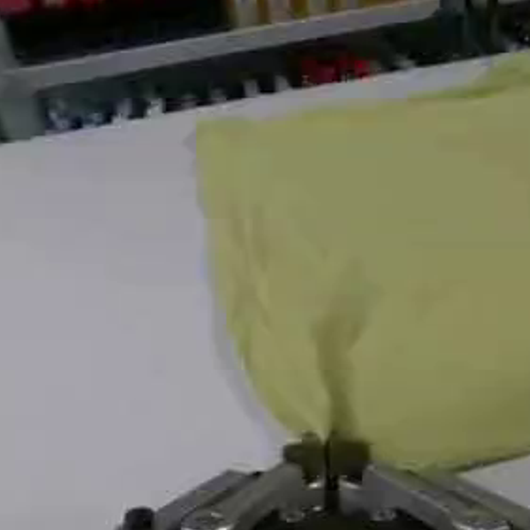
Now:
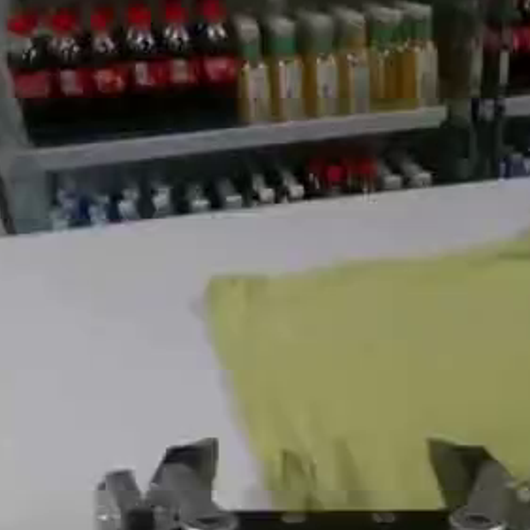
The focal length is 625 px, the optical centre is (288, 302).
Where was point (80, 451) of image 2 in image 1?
[98, 312]
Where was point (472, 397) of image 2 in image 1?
[457, 243]
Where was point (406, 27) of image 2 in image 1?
out of view
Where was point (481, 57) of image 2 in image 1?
out of view
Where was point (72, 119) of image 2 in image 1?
[57, 33]
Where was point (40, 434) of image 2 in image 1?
[60, 302]
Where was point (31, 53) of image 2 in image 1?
out of view
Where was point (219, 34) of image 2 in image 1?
out of view
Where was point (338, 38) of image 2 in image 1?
out of view
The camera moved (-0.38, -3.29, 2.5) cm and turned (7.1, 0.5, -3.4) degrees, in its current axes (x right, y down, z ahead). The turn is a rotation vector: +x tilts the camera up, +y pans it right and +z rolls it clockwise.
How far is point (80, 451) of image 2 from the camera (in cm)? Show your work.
In image 1: (98, 312)
Lens distortion: small
With the camera's turn undone = (98, 312) rotated by (-7.1, -0.5, 3.4) degrees = (88, 378)
Disparity in y = 378 - 451 = -73 px
Pixels from centre = 378 - 302 = 76 px
Depth = (focal length × move down - pixels from centre × move ahead) / disparity = (625 × (-3.29) - 76 × 2.5) / (-73) = (-2056.25 - 190) / (-73) = -2246.25 / (-73) = 30.8 cm
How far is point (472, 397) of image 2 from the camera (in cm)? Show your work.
In image 1: (457, 243)
Lens distortion: small
With the camera's turn undone = (457, 243) rotated by (-7.1, -0.5, 3.4) degrees = (452, 331)
Disparity in y = 331 - 397 = -66 px
Pixels from centre = 331 - 302 = 29 px
Depth = (focal length × move down - pixels from centre × move ahead) / disparity = (625 × (-3.29) - 29 × 2.5) / (-66) = (-2056.25 - 72.5) / (-66) = -2128.75 / (-66) = 32.3 cm
